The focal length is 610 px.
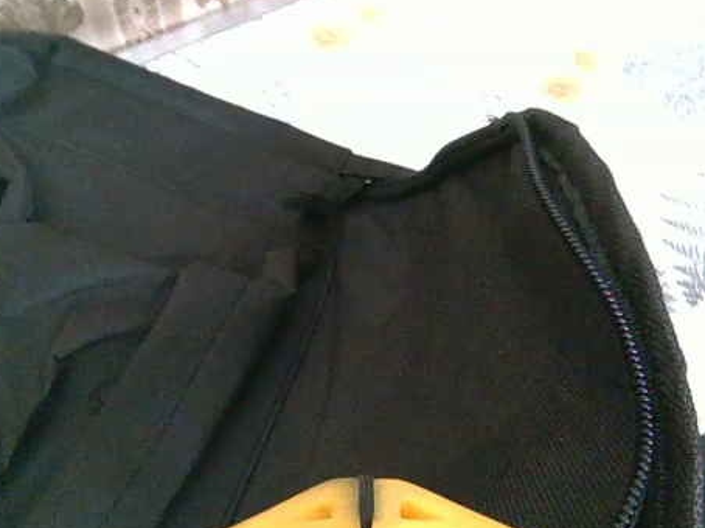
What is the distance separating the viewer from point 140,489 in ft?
0.789

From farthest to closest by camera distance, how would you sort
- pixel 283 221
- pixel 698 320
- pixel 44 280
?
pixel 698 320 > pixel 283 221 > pixel 44 280

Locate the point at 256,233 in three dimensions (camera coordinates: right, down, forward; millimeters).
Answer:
(-51, -16, 322)

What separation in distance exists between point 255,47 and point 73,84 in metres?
0.146

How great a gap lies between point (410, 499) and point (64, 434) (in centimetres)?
23.2

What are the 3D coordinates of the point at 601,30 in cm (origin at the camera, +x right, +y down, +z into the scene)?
(20.5, -19.2, 50.2)

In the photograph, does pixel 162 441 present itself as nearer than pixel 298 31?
Yes

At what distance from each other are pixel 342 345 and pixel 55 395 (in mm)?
133

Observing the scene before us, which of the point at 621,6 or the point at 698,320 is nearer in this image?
the point at 698,320

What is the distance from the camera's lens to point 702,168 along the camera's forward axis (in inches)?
17.58

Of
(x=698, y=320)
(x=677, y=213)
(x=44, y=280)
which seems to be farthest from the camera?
(x=677, y=213)

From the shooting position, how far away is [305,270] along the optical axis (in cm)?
31.2

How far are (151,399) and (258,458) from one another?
0.053 meters

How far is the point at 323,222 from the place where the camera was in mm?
327

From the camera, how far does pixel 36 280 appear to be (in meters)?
0.283

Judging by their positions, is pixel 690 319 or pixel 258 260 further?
pixel 690 319

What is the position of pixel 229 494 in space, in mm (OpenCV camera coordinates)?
(-52, 98, 252)

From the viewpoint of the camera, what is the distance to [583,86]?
1.546ft

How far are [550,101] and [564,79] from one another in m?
0.027

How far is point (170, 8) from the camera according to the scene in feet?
1.518

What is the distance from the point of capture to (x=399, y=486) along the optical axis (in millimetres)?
86

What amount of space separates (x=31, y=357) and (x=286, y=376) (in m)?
0.115

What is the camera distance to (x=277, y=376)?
0.923ft
